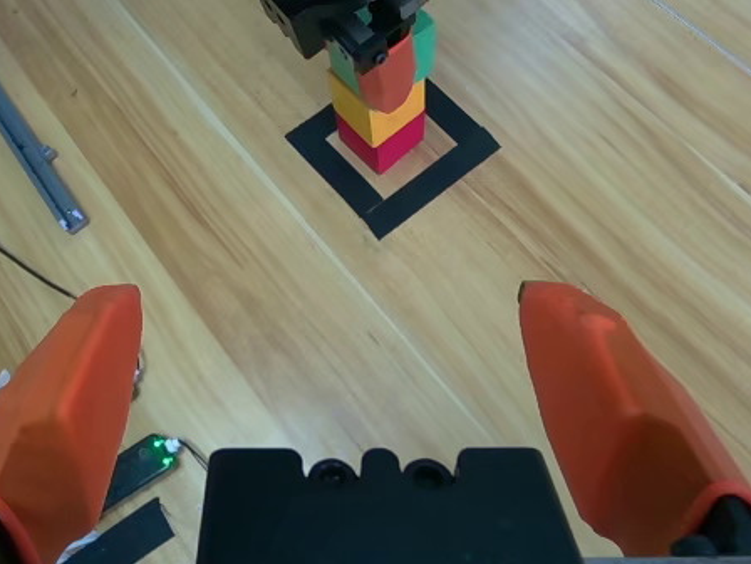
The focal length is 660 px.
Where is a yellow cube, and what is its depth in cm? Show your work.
Position in the image: (374, 125)
Edges: (333, 107), (417, 116)
Apparent size = sqrt((417 - 333)^2 + (116 - 107)^2) = 84 px
Actual size: about 5.0 cm
Distance from the camera = focal length * actual size / apparent size = 660 * 5.0 / 84 = 39.3 cm
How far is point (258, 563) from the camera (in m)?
0.070
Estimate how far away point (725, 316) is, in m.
0.374
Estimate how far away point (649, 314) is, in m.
0.380
